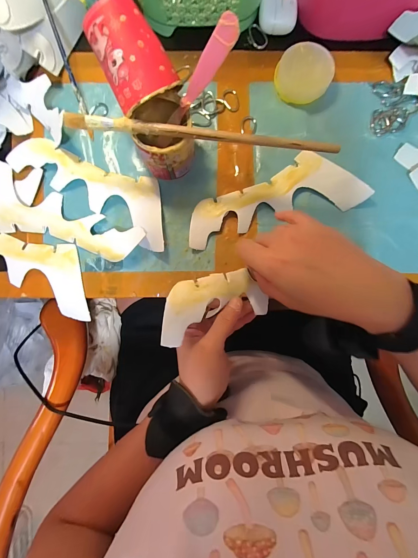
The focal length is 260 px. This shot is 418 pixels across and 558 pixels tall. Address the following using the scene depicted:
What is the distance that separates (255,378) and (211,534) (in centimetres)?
19.7

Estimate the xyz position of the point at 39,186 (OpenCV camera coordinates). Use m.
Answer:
(-0.214, -0.116, 0.323)

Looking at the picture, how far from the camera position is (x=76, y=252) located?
322 millimetres

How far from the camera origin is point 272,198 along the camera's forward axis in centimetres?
31.9

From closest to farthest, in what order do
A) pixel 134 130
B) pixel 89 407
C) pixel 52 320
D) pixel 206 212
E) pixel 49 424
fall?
pixel 134 130, pixel 206 212, pixel 49 424, pixel 52 320, pixel 89 407

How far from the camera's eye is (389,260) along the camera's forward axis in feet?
1.048

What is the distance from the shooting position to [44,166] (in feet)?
1.051

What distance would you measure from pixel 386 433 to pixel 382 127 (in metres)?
0.350

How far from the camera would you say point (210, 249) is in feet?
1.071

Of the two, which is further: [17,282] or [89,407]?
[89,407]

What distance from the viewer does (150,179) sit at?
321 millimetres

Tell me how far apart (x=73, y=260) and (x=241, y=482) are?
28.8cm

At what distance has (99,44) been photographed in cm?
21.8

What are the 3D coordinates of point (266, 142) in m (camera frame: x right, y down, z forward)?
(0.056, -0.133, 0.251)

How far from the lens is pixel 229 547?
0.529 ft

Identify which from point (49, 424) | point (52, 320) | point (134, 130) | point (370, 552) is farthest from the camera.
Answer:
point (52, 320)

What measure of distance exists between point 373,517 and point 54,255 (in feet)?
1.257

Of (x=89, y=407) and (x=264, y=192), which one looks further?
(x=89, y=407)

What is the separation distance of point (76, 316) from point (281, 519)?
29.2 cm

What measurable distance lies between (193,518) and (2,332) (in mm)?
1044

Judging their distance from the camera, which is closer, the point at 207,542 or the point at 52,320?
the point at 207,542

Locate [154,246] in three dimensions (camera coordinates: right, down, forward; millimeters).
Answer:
(-66, -39, 311)

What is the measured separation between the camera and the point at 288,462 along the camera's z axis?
20.3 cm
